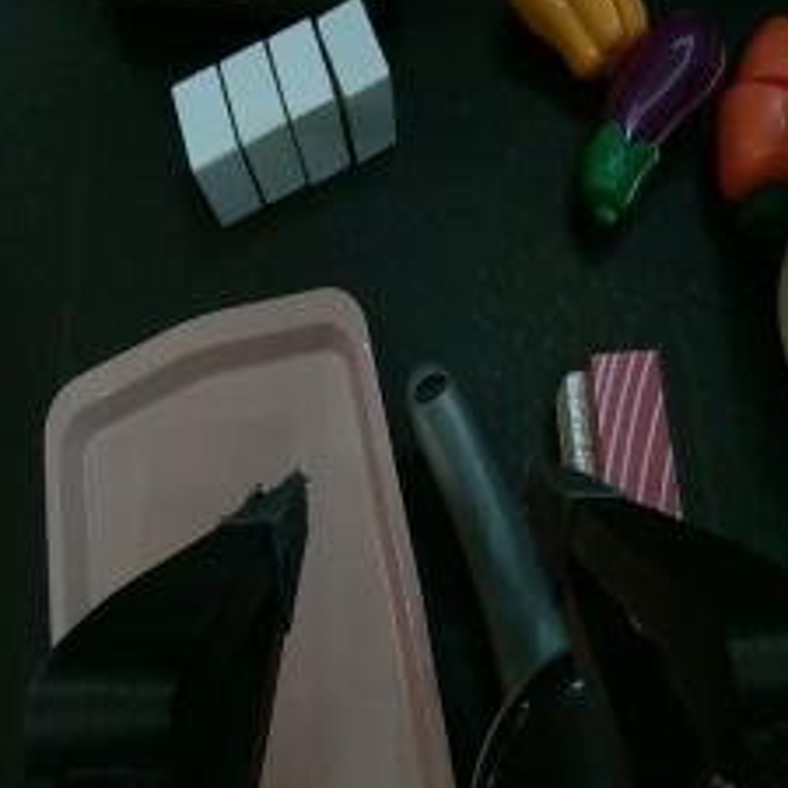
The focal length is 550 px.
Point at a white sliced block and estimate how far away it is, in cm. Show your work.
Position in the image: (260, 117)
Edge pixels: (239, 130), (286, 115)
Apparent size = sqrt((286 - 239)^2 + (130 - 115)^2) = 49 px
Real size ≈ 2.1 cm
Depth = focal length * real size / apparent size = 550 * 2.1 / 49 = 23.6 cm
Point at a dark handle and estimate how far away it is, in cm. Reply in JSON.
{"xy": [471, 506], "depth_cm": 19.7}
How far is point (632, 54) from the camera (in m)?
0.24
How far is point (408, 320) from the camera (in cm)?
25.3
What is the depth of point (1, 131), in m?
0.29
